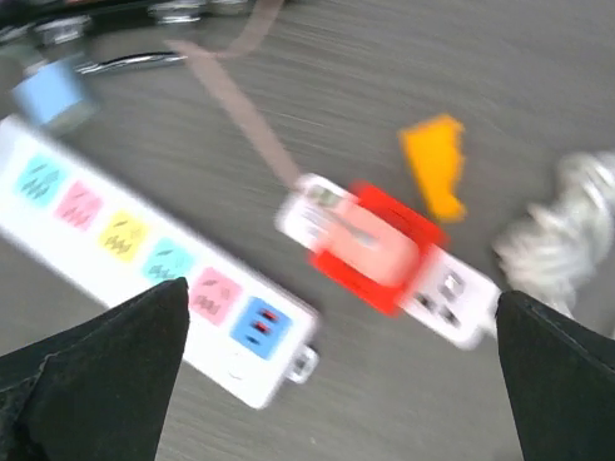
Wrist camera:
1. Point (x=100, y=298) is how far from the camera?
(A) 16.2 inches
(B) 11.1 inches
(A) 16.2 inches
2. Roughly how much farther back than point (x=560, y=259) is point (x=347, y=402)?
(A) 0.7 inches
(B) 4.1 inches
(C) 1.2 inches
(D) 2.2 inches
(D) 2.2 inches
3. Work out how far point (x=535, y=158) is from the camera's viewpoint.
(A) 26.4 inches
(B) 15.2 inches
(B) 15.2 inches
4. Assess if point (x=299, y=78) is at a larger distance from the camera than the red cube adapter at (x=373, y=244).
(A) Yes
(B) No
(A) Yes
5. Work out how far point (x=545, y=224) is from the camera's viewpoint.
(A) 7.8 inches
(B) 4.5 inches
(C) 13.5 inches
(D) 23.3 inches
(C) 13.5 inches
